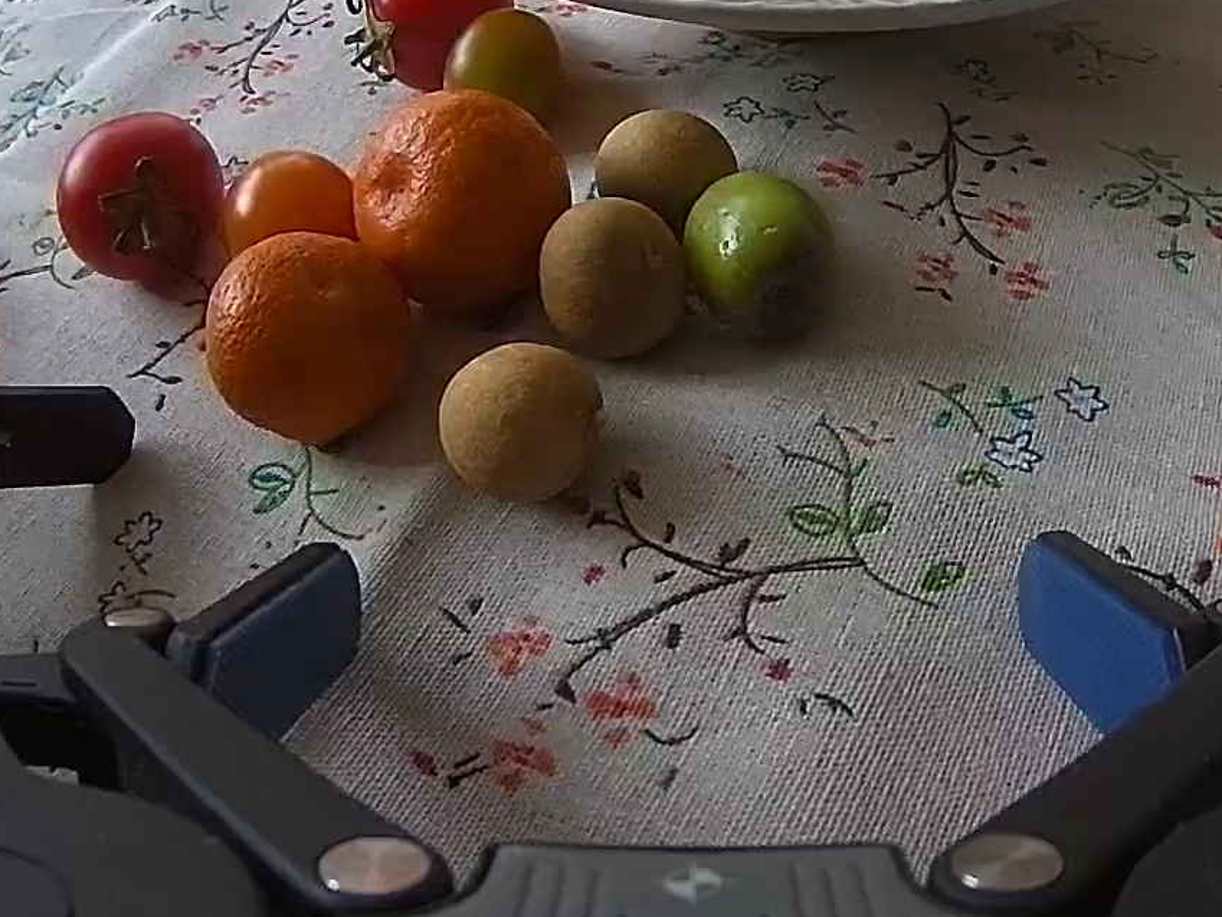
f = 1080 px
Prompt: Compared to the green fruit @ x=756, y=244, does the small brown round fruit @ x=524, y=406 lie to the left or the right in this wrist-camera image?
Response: left

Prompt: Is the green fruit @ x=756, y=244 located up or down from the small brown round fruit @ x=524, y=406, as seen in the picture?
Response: up

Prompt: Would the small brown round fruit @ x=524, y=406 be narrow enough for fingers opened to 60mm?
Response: yes

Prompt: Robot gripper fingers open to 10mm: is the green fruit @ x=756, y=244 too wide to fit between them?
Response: yes

